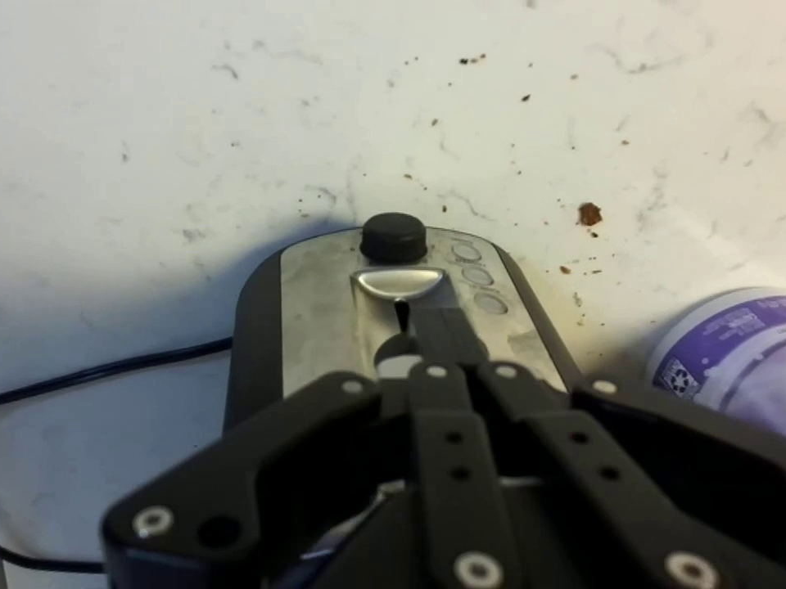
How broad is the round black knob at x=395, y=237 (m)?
Approximately 0.028 m.

